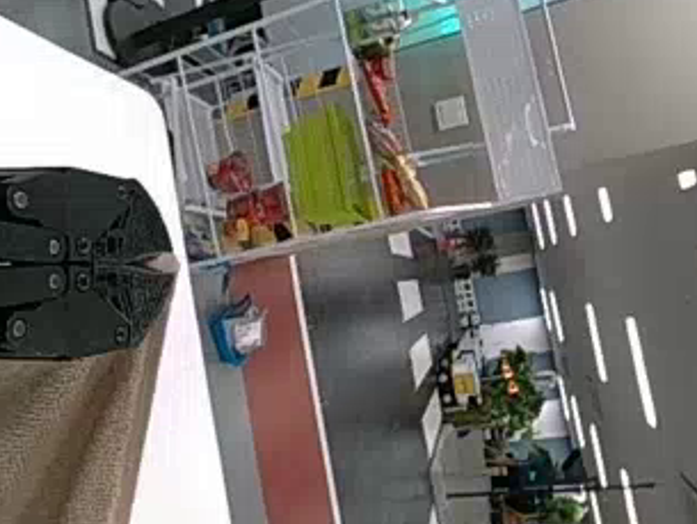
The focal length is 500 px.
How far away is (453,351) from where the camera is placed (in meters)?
10.11

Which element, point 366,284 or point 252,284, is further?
point 366,284

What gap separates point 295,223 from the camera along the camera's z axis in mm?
1522

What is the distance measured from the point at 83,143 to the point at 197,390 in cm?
32.3

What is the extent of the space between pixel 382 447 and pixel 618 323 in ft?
13.04

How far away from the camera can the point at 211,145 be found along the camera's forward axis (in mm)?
2271

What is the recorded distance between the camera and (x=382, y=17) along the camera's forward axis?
1513 millimetres

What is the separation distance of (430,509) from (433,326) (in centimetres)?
366.0

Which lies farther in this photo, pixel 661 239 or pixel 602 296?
pixel 602 296

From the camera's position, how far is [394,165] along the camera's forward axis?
1.46 meters

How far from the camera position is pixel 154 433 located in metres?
0.53

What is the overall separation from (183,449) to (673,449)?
6.17 m

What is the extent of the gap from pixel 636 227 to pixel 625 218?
0.38 m

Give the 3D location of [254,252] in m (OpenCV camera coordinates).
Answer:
(-0.296, -0.029, 1.551)

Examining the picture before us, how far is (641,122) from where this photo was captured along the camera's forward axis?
1.89m

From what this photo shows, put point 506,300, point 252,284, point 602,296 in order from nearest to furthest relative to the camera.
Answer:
1. point 252,284
2. point 602,296
3. point 506,300

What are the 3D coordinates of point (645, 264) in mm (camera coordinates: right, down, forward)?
(2994, 23, 5040)

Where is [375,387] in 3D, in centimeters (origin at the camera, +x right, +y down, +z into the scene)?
(25.2, 118.4, 467.0)

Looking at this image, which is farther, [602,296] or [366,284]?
[602,296]

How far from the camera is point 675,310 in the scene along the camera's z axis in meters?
4.44

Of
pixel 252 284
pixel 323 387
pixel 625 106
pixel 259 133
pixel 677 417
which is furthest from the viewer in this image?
pixel 677 417

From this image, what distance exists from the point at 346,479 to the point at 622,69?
2942 millimetres

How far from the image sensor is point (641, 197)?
4.75 metres
